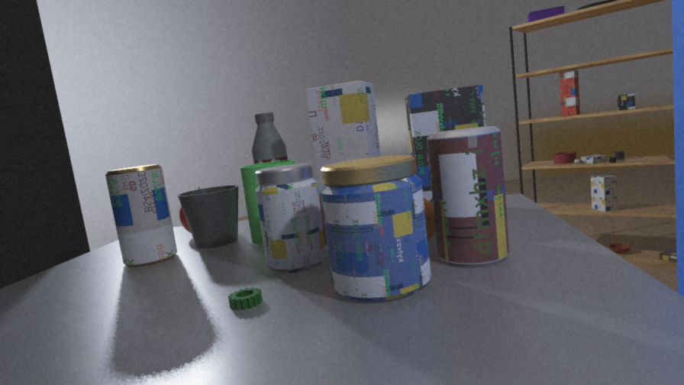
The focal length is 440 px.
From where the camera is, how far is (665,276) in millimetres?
1881

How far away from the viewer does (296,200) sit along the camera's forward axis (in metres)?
0.43

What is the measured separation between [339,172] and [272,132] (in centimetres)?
37.8

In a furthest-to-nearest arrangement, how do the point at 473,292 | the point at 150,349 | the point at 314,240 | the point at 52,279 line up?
1. the point at 52,279
2. the point at 314,240
3. the point at 473,292
4. the point at 150,349

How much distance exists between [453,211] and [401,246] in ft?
0.26

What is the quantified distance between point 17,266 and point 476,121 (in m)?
0.72

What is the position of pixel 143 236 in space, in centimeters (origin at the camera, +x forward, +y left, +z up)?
(54.1, 24.4, -5.4)

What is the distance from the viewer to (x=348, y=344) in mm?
285

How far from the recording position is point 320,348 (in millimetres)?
284

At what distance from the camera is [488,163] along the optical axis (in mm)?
381

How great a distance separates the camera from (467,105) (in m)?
0.57

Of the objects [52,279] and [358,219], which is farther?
[52,279]

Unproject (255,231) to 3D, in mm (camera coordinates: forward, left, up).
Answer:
(586, 115, -51)

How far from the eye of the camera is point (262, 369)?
10.53 inches

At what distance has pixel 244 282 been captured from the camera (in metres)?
0.44

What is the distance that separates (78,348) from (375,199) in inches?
9.82

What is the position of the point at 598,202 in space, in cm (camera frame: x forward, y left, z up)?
(214.3, -124.4, -5.0)

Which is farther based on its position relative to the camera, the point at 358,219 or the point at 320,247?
the point at 320,247

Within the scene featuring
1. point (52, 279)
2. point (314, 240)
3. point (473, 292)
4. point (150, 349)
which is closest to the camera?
point (150, 349)

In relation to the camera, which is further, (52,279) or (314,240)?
(52,279)

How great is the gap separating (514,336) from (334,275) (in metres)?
0.15

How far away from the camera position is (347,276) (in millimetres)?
347

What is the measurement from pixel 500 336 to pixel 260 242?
37.6 centimetres
